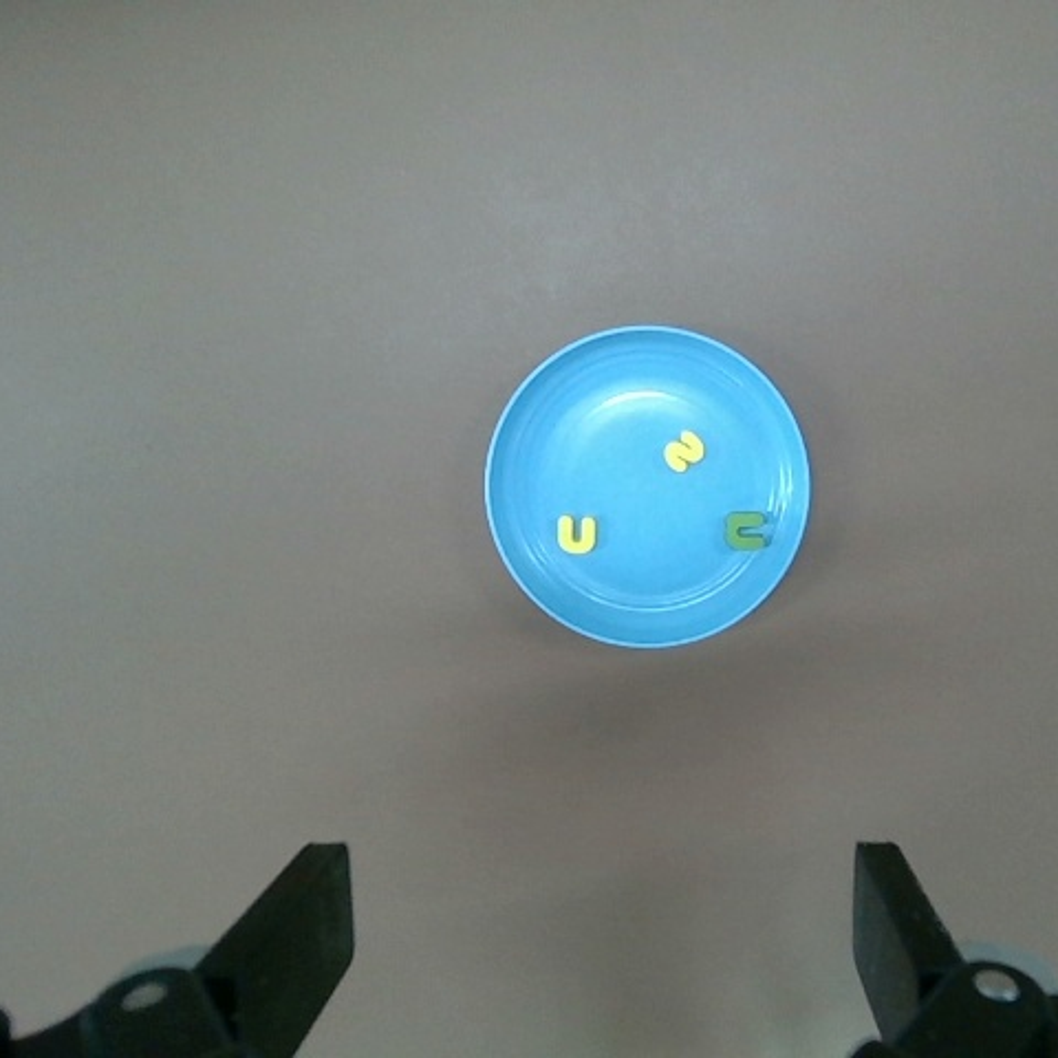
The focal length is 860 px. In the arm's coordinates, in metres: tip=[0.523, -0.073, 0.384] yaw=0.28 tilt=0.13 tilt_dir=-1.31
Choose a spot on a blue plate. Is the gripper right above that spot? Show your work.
Blue plate: at (646, 486)
Spot straight below the gripper: (643, 508)
Gap right in the image ≈ 0.003 m
Gap up in the image ≈ 0.014 m
Image right, in the arm's axes = (cos(yaw), sin(yaw)) = (cos(0.28), sin(0.28)) = (0.961, 0.276)
Image up, in the arm's axes = (-sin(yaw), cos(yaw)) = (-0.276, 0.961)
Move = gap right × image right + gap up × image up = 0.003 × (0.961, 0.276) + 0.014 × (-0.276, 0.961) = (-0.001, 0.014) m
Target = tip + move = (0.523, -0.073) + (-0.001, 0.014) = (0.522, -0.059) m
Length of the move = √((-0.001)² + 0.014²) = 0.014 m
Lined up (within 0.02 m)? 0.014 < 0.02, so yes
